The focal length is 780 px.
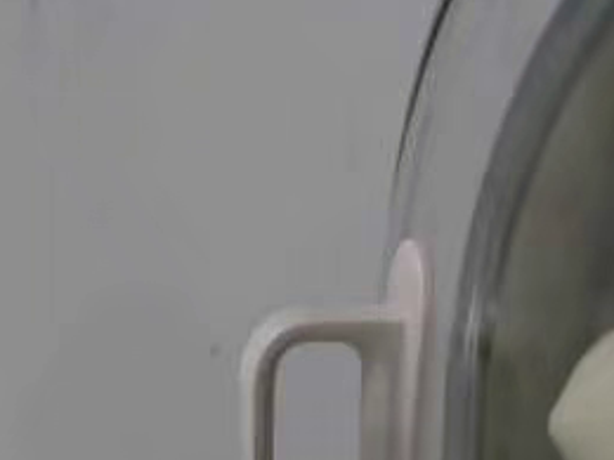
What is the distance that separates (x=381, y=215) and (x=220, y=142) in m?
0.117

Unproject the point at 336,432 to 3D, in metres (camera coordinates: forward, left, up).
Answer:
(0.544, -0.020, -0.143)

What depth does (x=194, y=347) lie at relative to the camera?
20.46 inches

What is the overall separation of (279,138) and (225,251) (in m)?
0.082

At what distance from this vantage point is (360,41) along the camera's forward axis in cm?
52.6

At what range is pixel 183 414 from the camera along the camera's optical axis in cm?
52.1

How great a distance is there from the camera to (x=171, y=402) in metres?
0.519

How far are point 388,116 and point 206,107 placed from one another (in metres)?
0.119

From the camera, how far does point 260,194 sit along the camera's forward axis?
0.521 meters

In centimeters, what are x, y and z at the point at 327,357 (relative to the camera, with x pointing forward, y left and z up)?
(53.7, -1.3, -8.8)

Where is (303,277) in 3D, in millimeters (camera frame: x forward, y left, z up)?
(530, 4, -33)

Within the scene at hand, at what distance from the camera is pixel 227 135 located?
0.516 meters

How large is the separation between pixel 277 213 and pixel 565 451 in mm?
276

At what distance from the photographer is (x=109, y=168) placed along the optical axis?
1.662 feet

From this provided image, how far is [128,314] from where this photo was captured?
512 mm

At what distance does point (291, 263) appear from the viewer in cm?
52.8
